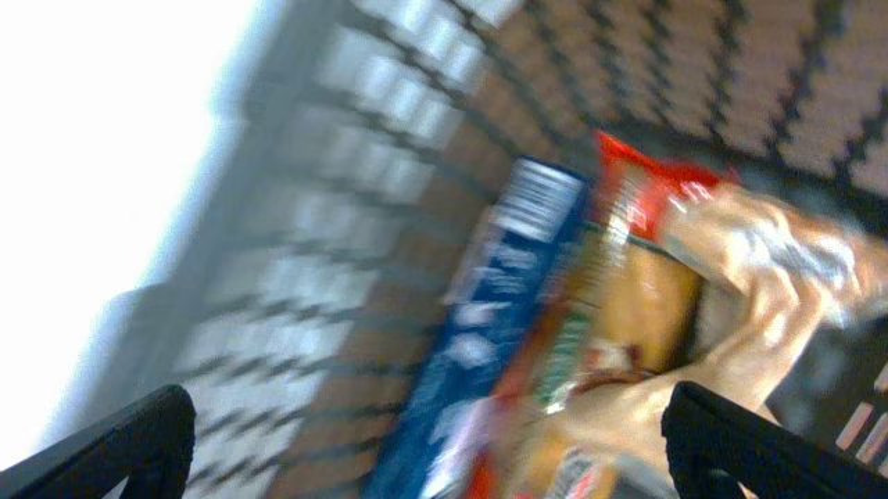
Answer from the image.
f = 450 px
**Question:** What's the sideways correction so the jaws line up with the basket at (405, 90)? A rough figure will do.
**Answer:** I'd say 0.02m left.

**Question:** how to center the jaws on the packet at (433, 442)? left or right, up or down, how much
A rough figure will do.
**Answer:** It needs 0.01m left and 0.18m down.

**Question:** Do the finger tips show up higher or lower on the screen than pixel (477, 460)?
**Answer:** In the picture, the finger tips appear higher than pixel (477, 460).

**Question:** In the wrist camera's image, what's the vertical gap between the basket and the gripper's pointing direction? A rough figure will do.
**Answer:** Around 0.04m up, I think.

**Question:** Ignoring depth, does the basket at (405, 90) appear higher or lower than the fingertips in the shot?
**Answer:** In the shot, the basket at (405, 90) appears higher than the fingertips.

